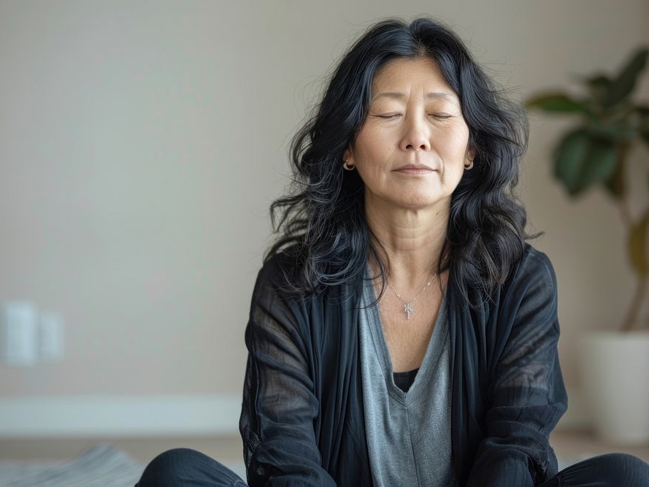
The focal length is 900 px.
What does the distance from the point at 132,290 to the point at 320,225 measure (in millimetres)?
2159

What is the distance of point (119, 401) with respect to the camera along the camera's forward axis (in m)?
3.72

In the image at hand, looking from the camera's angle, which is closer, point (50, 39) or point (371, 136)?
point (371, 136)

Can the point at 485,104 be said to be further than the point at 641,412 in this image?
No

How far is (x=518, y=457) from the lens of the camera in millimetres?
1467

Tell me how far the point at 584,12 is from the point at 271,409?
2.64 metres

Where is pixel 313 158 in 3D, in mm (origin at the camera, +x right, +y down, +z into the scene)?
(-21, -163, 1711)

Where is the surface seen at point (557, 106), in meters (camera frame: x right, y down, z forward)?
(0.87, -0.51, 3.37)

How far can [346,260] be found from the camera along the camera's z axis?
1.70 m

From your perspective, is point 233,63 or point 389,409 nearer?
point 389,409

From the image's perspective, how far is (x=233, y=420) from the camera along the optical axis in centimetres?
372

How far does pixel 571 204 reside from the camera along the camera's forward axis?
3.64 meters

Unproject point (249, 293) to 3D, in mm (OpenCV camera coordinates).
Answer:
(-312, 209, 3727)

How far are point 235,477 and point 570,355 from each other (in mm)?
2440

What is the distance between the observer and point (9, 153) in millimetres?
3719

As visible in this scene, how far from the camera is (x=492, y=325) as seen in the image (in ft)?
5.33

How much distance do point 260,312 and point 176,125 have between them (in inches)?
87.0

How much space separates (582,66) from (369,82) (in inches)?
89.0

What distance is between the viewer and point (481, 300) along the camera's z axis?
1.62m

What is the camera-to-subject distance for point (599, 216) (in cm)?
363

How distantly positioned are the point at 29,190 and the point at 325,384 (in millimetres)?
2463
